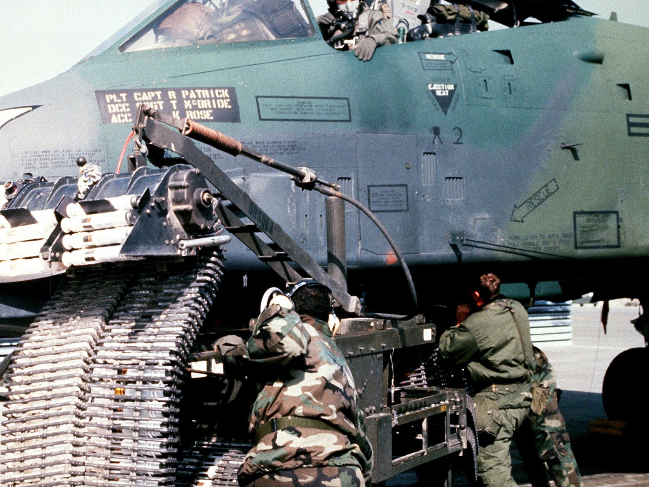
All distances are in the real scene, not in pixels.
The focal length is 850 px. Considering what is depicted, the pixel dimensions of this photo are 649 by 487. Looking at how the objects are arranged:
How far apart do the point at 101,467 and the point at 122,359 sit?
1.71ft

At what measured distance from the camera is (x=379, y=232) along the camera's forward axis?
6.26 meters

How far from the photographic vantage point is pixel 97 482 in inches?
160

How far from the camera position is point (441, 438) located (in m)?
5.98

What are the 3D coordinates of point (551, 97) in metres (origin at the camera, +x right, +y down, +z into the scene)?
(1.89, -1.22, 7.10)

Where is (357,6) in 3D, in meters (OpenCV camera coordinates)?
(0.28, -2.00, 7.17)

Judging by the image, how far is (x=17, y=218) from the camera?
450 cm

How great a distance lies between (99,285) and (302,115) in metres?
2.17

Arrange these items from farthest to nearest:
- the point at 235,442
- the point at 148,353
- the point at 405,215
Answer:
the point at 405,215 > the point at 235,442 > the point at 148,353

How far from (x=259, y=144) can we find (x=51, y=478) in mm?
2766

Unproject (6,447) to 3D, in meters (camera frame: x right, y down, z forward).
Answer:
(-1.56, 1.00, 4.18)

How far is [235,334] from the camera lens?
5.58 meters

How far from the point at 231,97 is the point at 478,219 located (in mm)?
2168

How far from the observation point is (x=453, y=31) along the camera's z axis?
7.74 meters

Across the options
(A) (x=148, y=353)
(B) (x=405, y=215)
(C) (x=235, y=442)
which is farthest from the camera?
(B) (x=405, y=215)

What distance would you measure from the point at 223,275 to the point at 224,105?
1760 mm

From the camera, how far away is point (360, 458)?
4137mm

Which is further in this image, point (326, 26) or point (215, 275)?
point (326, 26)

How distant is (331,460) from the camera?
391 cm

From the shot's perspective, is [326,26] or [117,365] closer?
[117,365]

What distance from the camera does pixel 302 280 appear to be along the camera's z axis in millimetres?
4805

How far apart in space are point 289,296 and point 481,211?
2.84m

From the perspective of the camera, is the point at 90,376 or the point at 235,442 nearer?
the point at 90,376
